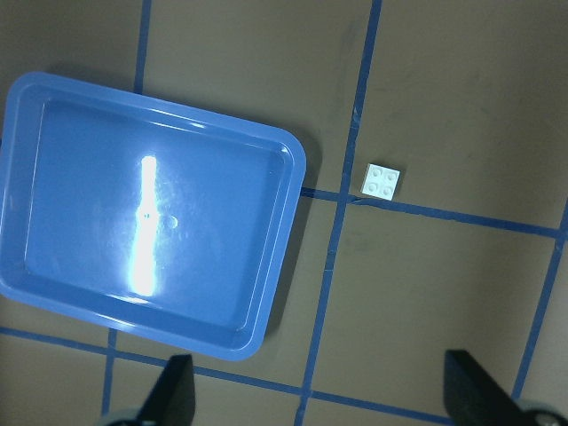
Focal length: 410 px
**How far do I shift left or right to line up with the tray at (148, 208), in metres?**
0.172 metres left.

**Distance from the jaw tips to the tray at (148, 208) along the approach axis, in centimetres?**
About 32.5 centimetres.

